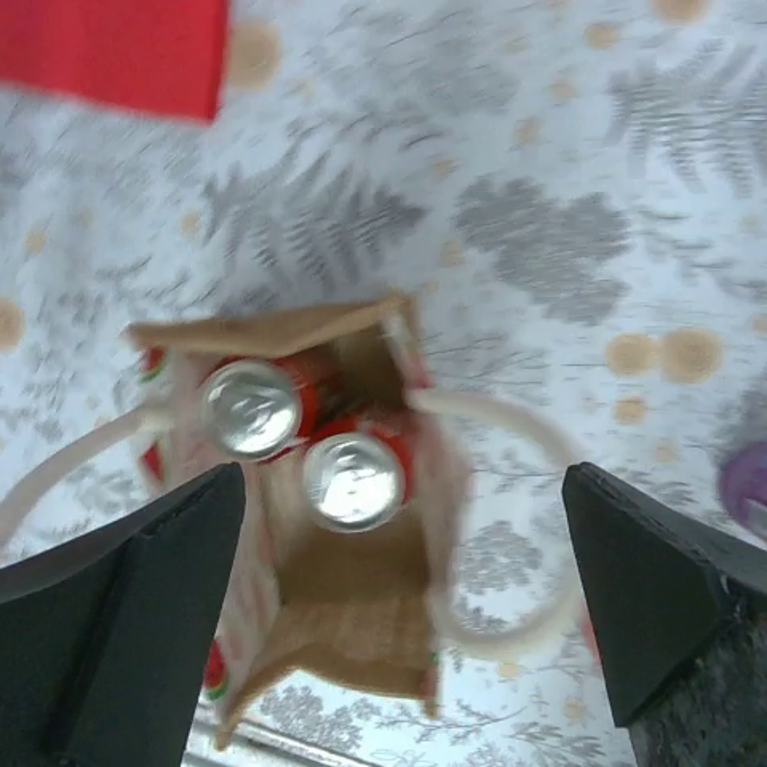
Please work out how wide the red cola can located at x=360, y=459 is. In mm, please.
59 mm
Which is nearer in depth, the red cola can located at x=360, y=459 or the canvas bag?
The red cola can
